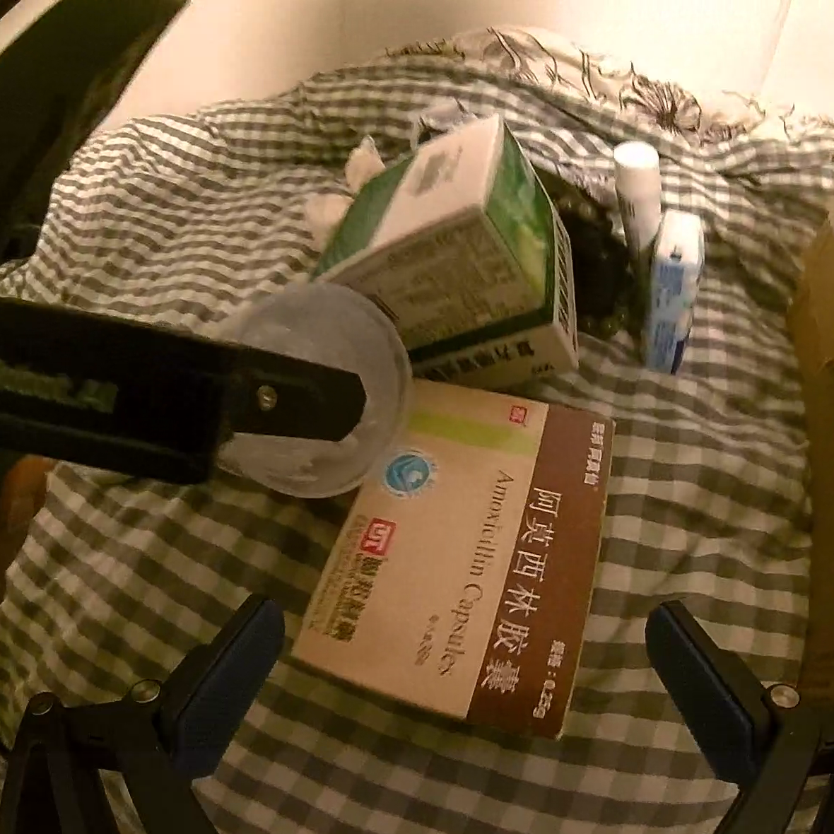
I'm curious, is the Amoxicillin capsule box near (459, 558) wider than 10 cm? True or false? false
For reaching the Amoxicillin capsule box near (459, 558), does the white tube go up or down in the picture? down
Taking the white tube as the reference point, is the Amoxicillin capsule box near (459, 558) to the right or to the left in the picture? left
